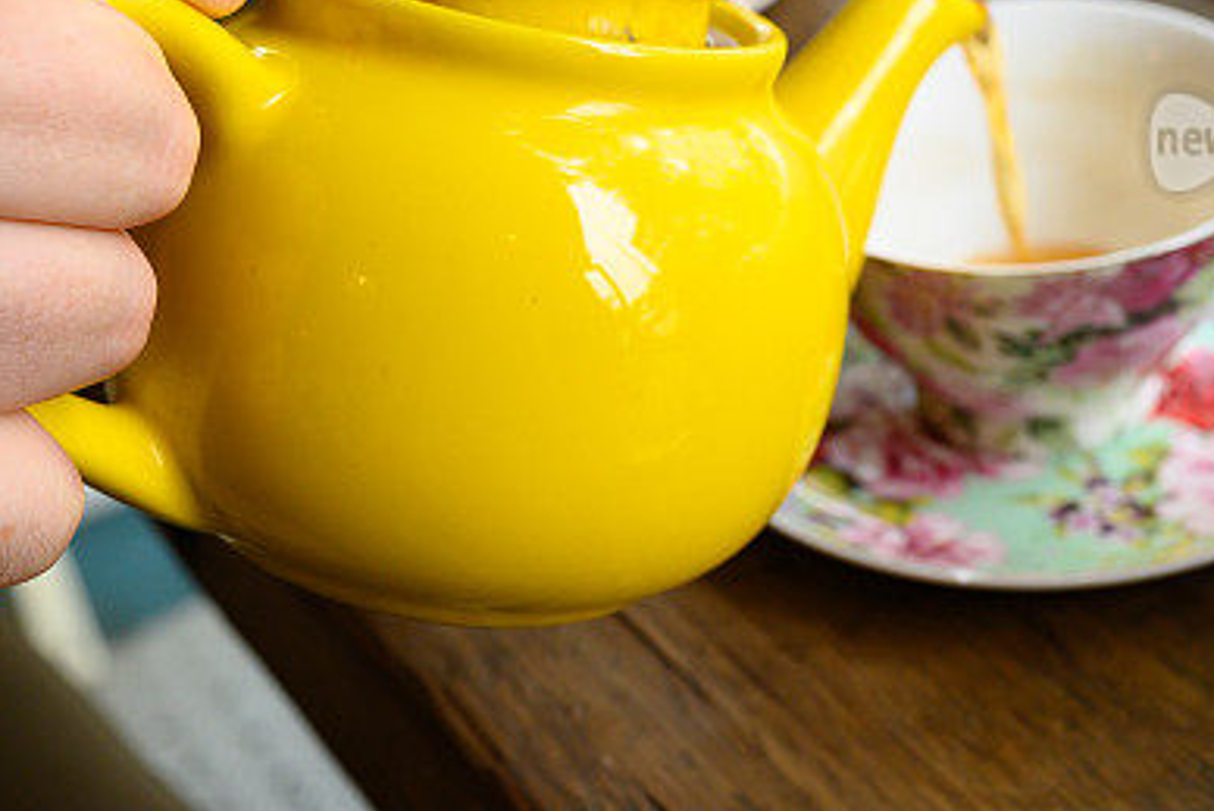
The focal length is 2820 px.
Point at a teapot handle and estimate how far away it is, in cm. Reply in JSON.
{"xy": [223, 126], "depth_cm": 42.2}
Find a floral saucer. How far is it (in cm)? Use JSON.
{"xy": [1156, 474], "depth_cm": 53.4}
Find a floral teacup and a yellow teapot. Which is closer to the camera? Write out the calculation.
Floral teacup: pixel (1096, 189), depth ≈ 59.7 cm
Yellow teapot: pixel (505, 233), depth ≈ 40.8 cm
Compare the depths: 40.8 < 59.7
Answer: yellow teapot
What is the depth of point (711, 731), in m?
0.49
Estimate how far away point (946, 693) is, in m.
0.49
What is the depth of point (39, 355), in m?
0.40
